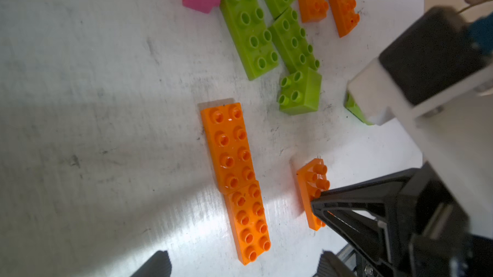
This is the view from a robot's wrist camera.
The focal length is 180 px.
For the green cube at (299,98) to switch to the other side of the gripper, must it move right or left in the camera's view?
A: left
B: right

A: left

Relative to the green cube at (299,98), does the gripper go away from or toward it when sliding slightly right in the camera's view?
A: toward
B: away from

A: toward

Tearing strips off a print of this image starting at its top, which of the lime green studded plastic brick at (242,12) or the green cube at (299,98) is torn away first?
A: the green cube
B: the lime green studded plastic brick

B: the lime green studded plastic brick

